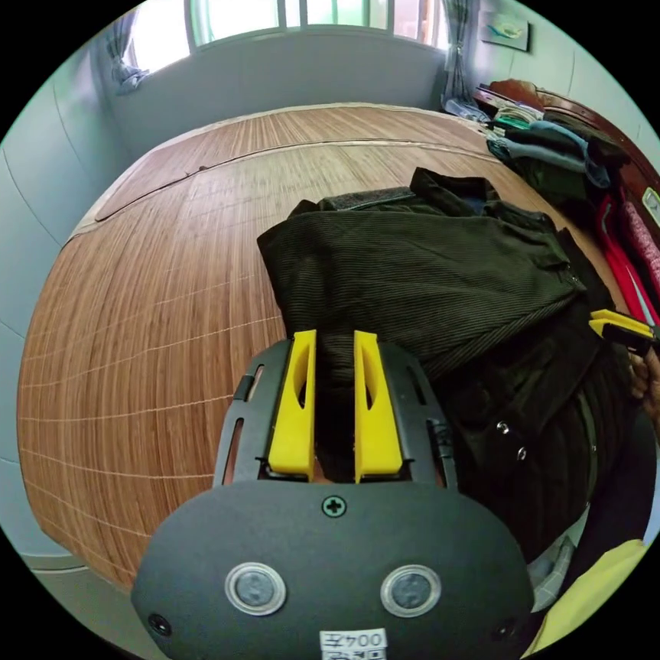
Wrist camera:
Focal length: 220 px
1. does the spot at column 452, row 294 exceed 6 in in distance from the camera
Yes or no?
Yes.
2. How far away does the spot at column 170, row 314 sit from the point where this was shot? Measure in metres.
Roughly 0.292 m.
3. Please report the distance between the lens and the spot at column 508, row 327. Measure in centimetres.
Roughly 22.4 cm.
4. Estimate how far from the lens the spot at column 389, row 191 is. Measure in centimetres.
Roughly 38.9 cm.
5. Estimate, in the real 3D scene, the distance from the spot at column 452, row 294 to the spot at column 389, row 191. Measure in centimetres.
Roughly 27.7 cm.
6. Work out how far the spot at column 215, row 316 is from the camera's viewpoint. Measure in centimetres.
Roughly 28.8 cm.
